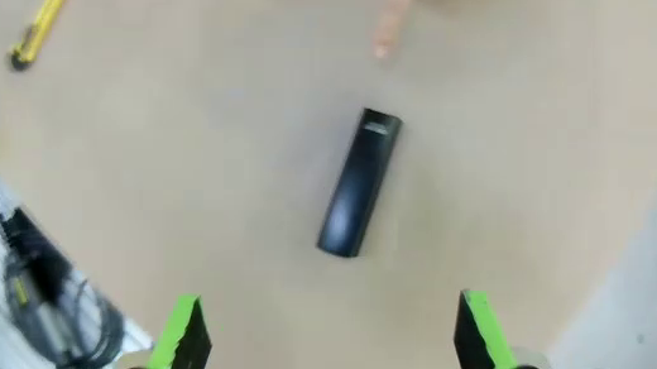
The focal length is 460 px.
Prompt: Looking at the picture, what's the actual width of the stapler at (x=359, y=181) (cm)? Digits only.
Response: 3.1

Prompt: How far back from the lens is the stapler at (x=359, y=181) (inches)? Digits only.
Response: 13.0

